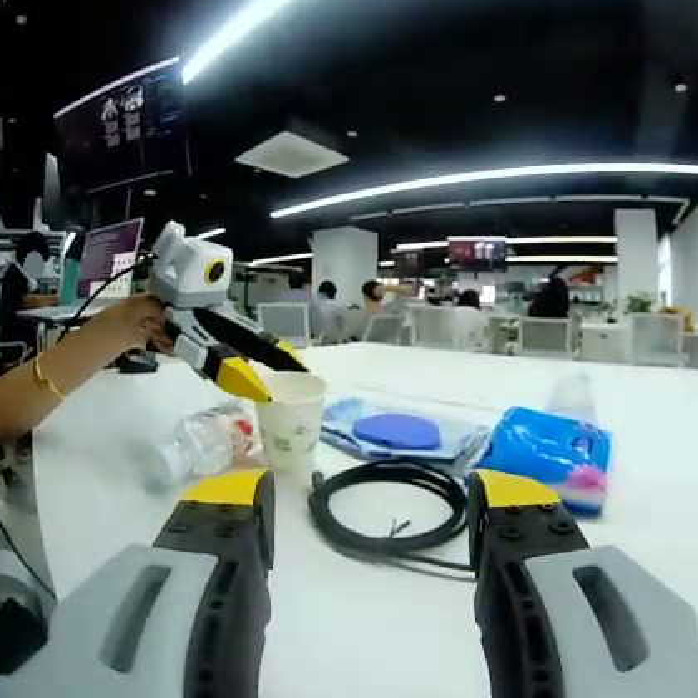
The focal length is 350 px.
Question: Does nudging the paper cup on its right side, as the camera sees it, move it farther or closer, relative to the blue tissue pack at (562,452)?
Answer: farther

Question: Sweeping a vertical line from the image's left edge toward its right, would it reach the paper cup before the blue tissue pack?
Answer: yes

